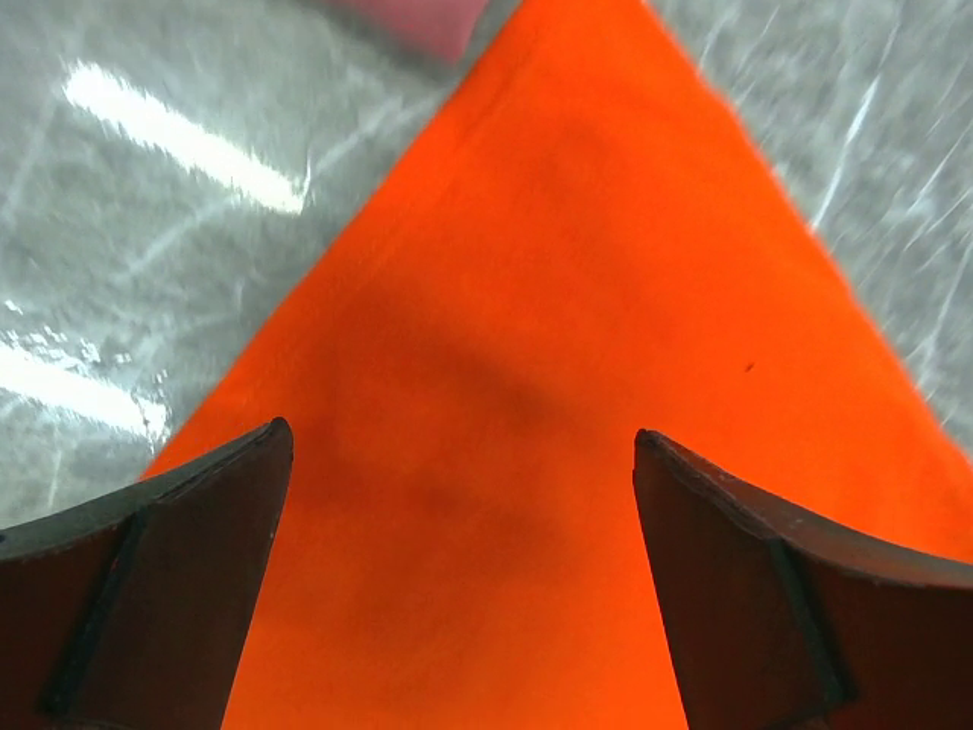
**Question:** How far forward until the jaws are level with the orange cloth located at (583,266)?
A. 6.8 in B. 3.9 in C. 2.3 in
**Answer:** B. 3.9 in

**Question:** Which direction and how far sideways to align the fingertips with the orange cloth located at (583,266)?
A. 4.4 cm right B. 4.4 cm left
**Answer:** A. 4.4 cm right

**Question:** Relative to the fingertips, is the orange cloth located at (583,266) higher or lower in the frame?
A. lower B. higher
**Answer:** B. higher

